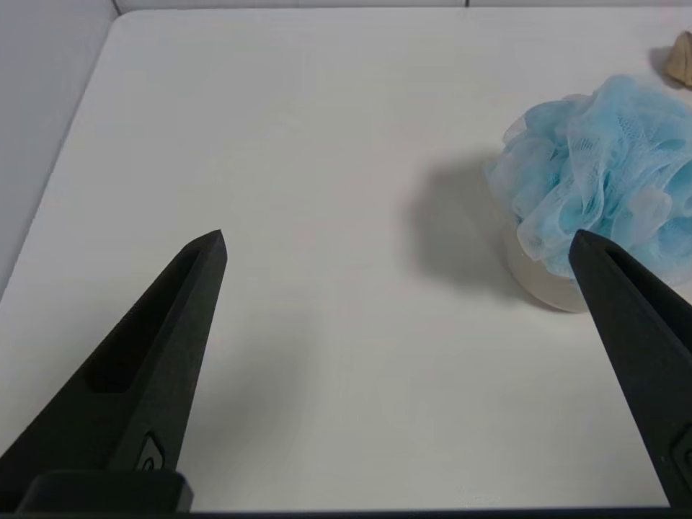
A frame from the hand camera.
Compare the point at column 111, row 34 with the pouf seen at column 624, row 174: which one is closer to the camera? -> The pouf seen at column 624, row 174, it seems.
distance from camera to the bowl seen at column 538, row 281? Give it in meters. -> Estimated at 0.318 m.
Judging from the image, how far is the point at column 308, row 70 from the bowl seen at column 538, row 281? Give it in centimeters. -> Approximately 32.4 cm.
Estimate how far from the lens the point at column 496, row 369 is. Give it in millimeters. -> About 322 mm from the camera.
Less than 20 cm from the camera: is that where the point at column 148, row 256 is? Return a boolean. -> false
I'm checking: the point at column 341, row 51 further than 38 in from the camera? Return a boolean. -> false
